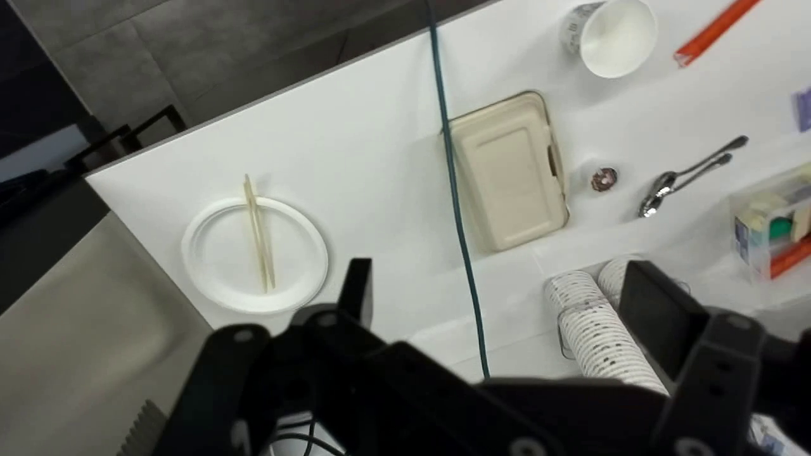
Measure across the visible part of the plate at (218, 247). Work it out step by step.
Physical size: about 22.5 cm
Edge pixels: (182, 255), (327, 255)
Apparent size = 327 - 182 = 145 px
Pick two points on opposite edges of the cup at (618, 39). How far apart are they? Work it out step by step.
Physical size: about 12.0 cm
Edge pixels: (561, 39), (656, 39)
Apparent size = 656 - 561 = 95 px
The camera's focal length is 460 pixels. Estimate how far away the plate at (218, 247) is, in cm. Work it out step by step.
Depth = focal length * physical size / apparent size = 460 * 22.5 / 145 = 71.4 cm
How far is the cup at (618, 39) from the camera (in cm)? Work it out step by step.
Depth = focal length * physical size / apparent size = 460 * 12.0 / 95 = 58.1 cm
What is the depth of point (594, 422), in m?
0.085
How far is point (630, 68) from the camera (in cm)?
54.8
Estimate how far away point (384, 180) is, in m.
0.717
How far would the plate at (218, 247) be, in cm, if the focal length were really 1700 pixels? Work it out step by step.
Depth = focal length * physical size / apparent size = 1700 * 22.5 / 145 = 263.8 cm
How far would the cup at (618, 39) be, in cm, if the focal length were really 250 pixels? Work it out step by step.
Depth = focal length * physical size / apparent size = 250 * 12.0 / 95 = 31.6 cm
